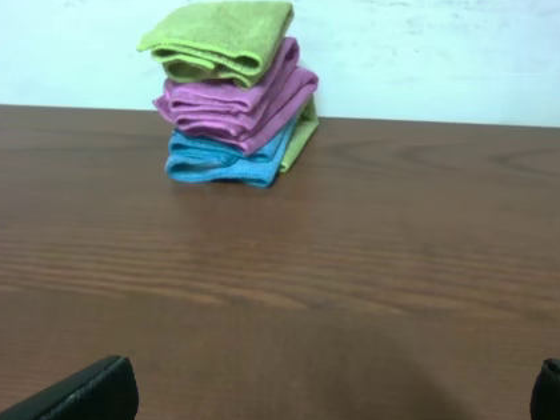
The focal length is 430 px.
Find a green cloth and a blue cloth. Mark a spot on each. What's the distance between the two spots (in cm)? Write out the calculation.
Green cloth: at (214, 40), depth ≈ 39.0 cm
Blue cloth: at (204, 160), depth ≈ 44.1 cm
Gap across the image ≈ 10.3 cm
Depth gap = 44.1 - 39.0 = 5.1 cm
Total distance = sqrt(gap across the image^2 + depth gap^2) = sqrt(10.3^2 + 5.1^2) = 11.5 cm
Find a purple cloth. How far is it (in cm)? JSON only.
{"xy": [223, 112], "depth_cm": 41.2}
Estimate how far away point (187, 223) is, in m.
0.400
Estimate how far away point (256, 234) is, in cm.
38.9
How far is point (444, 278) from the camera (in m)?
0.349
